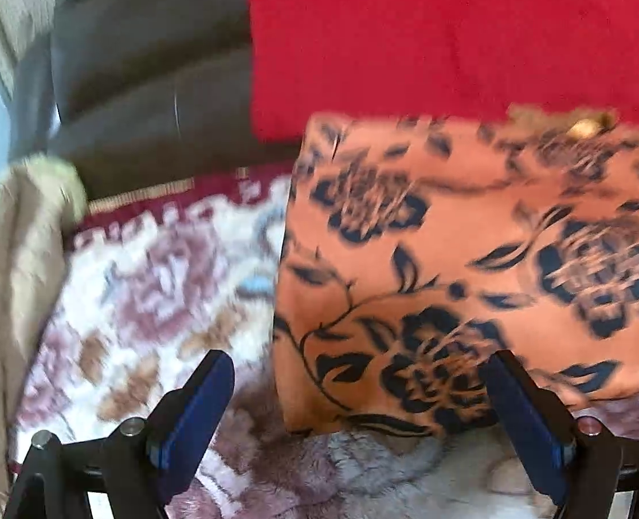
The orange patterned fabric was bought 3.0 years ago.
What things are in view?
Patterned cloth, plain cloth, floral blanket, beige fabric, dark sofa, gripper fingers
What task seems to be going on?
Handling or folding cloth
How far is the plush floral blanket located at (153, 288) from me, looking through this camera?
289 millimetres from the camera.
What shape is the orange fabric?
Roughly rectangular
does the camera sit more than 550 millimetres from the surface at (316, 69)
no
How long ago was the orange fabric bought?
3.0 years ago
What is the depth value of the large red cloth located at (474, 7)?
Looks like 298 millimetres.
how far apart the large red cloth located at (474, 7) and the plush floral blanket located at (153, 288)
The distance is about 449 millimetres.
